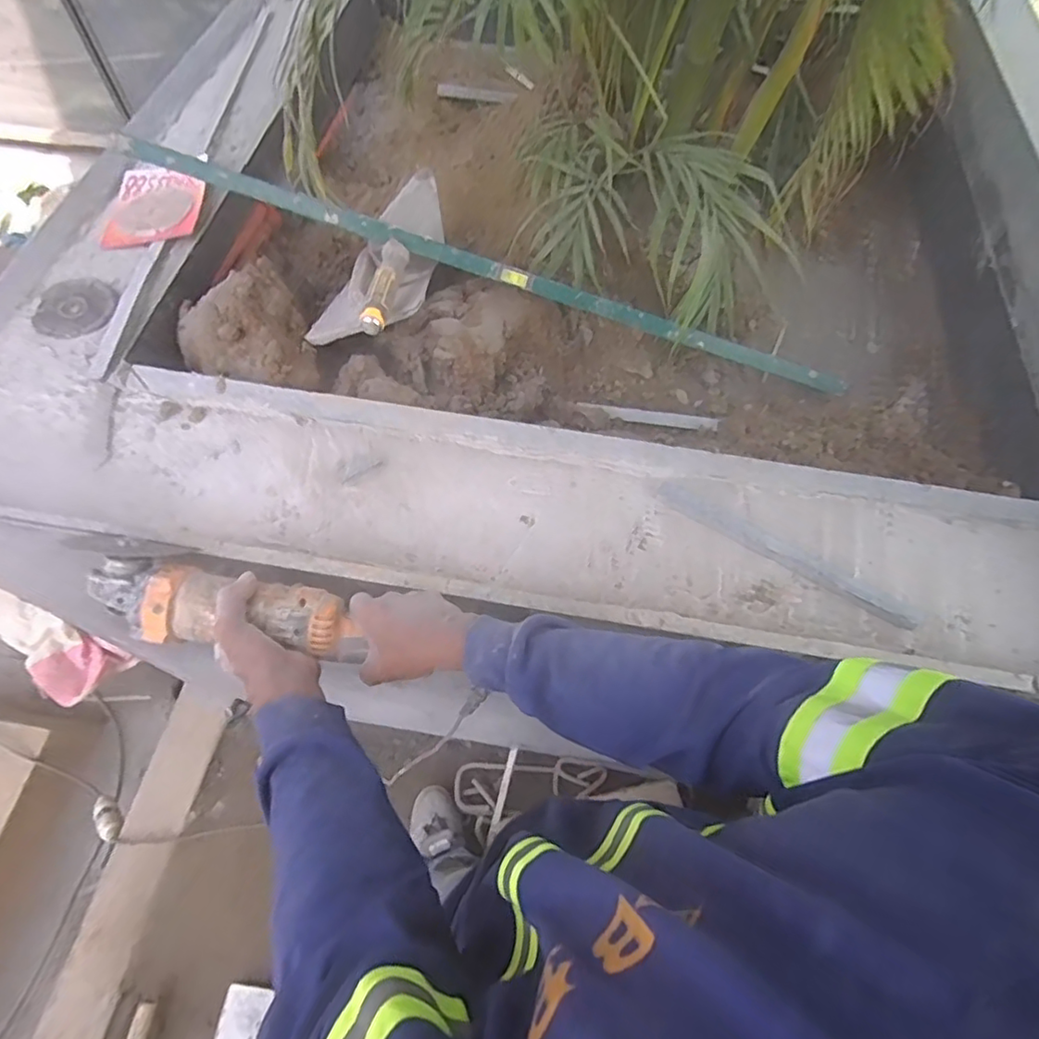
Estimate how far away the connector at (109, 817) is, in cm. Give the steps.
Edges: (101, 795), (114, 844)
Real span ≈ 11.8 cm
Span in pixels = √((114 - 101)² + (844 - 795)²) = 51 px
Focal length ≈ 590 px
Distance = focal length × real span / span in pixels = 590 × 11.8 / 51 = 136.5 cm
